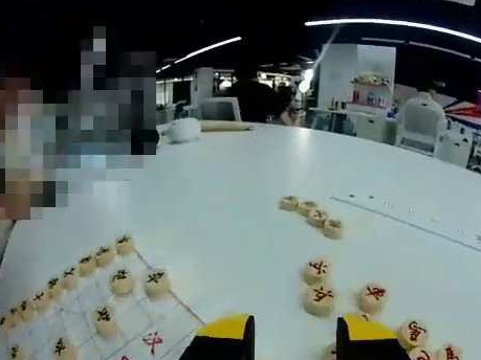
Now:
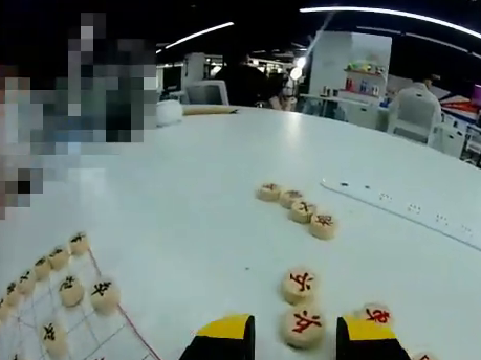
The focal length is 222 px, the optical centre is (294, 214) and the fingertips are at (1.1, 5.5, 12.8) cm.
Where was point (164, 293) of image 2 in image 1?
[210, 281]
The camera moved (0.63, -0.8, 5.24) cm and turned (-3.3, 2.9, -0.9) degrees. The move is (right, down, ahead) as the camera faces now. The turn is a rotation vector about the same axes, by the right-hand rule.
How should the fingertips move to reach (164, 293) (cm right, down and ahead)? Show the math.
In image 1: (210, 281)
Lens distortion: too large to triangulate
Estimated depth ≈ 13.4 cm
Right of the camera ≈ -9.6 cm
Down from the camera ≈ 5.8 cm
Offset = (right, down, depth) - fingertips = (-9.6, 5.8, 13.4) - (1.1, 5.5, 12.8) = (-10.7, 0.3, 0.6) cm
Between the fingers? no
